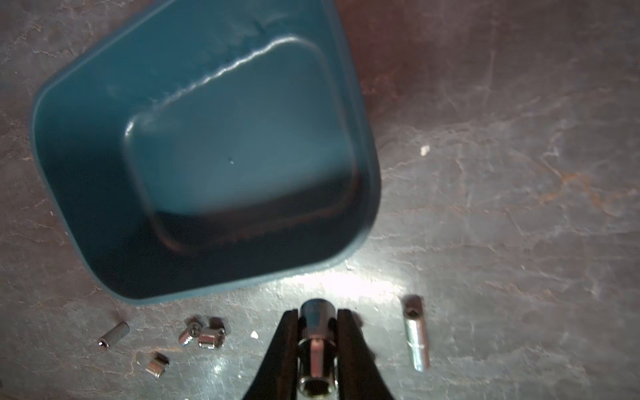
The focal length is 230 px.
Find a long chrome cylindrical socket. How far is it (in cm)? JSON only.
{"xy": [118, 332], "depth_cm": 28.5}
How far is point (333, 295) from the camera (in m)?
0.21
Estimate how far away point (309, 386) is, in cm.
7.6
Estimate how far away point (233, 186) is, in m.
0.21
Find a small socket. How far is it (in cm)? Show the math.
Location: (212, 336)
Endpoints: (198, 338), (224, 338)
Size in pixels = 224 - 198 = 26 px
True size ≈ 2.7 cm
Depth = focal length * true size / size in pixels = 230 * 2.7 / 26 = 23.9 cm
